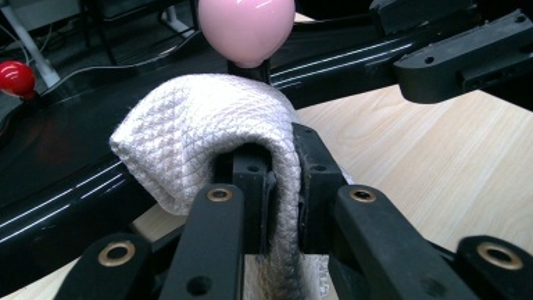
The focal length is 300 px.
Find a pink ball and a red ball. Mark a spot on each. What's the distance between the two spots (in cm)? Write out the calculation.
Pink ball: pixel (246, 4), depth ≈ 8.8 cm
Red ball: pixel (13, 72), depth ≈ 27.4 cm
Offset across the image ≈ 21.5 cm
Depth offset = 27.4 − 8.8 = 18.6 cm
Straight-line distance = √(offset across the image² + depth offset²) = √(21.5² + 18.6²) = 28.4 cm
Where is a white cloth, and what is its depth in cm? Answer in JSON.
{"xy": [207, 113], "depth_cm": 8.9}
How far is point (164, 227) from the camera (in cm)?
31.5
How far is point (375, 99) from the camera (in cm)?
43.6
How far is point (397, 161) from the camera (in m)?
0.360
